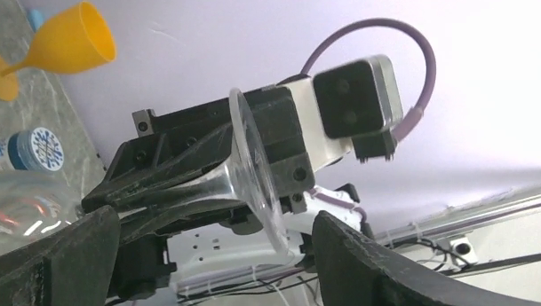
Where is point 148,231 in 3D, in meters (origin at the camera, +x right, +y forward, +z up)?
(-0.051, 0.155, -0.033)

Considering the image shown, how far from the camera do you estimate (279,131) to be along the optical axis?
0.687ft

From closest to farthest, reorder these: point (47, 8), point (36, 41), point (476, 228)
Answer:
point (36, 41)
point (47, 8)
point (476, 228)

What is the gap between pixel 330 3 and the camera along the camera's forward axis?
2.253 feet

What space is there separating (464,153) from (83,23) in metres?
0.704

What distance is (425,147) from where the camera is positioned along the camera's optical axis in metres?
0.776

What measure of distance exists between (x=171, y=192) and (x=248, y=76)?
586 mm

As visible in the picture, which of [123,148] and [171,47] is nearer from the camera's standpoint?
[123,148]

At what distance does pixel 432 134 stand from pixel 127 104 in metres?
0.590

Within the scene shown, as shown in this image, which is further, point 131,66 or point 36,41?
point 131,66

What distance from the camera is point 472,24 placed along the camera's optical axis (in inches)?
27.87

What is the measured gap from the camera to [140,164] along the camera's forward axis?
8.15 inches

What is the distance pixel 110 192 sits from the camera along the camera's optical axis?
14.8 centimetres

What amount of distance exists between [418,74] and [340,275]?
2.265 feet

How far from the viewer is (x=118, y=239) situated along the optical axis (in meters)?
0.138

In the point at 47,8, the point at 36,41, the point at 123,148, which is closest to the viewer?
the point at 123,148

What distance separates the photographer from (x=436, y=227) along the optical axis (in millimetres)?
801

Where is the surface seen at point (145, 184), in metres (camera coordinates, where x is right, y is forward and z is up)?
(-0.053, 0.156, -0.013)

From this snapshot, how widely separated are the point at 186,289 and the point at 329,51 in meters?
0.591

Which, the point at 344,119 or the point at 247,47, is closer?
the point at 344,119

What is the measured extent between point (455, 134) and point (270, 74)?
37.1 centimetres

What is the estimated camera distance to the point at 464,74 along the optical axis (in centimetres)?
73.4

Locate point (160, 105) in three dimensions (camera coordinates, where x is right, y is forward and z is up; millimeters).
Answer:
(-215, 731, 91)
